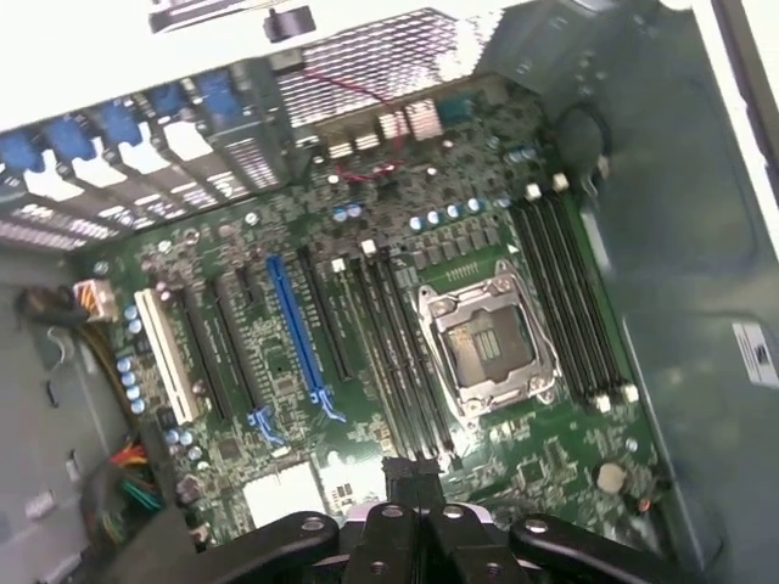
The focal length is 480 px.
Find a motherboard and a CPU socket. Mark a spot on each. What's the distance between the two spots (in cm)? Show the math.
Motherboard: at (404, 303), depth ≈ 31.7 cm
CPU socket: at (493, 353), depth ≈ 32.1 cm
Difference in the image plane ≈ 6.8 cm
Depth difference = 32.1 − 31.7 = 0.4 cm
Total distance = √(difference in the image plane² + depth difference²) = √(6.8² + 0.4²) = 6.8 cm
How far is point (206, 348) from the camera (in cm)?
30.3
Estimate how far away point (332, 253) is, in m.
0.32
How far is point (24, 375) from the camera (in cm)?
23.4
